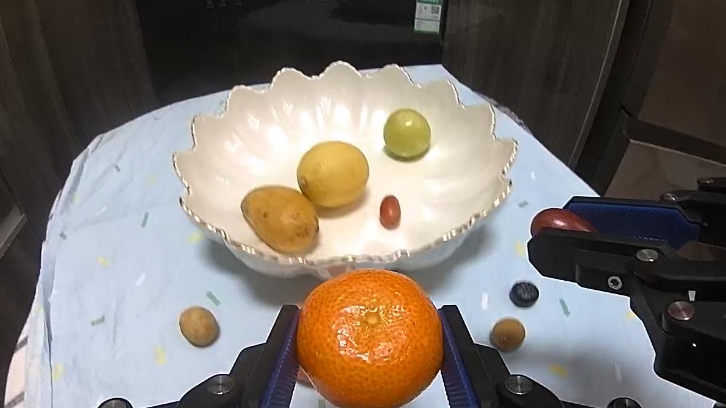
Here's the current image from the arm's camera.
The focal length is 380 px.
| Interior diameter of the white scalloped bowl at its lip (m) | 0.270 meters |
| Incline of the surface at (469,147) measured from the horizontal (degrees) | 56° |
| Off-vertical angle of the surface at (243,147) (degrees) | 44° |
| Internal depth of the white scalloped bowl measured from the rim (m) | 0.061 meters |
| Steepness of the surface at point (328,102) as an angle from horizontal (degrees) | 45° |
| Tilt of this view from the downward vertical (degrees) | 48° |
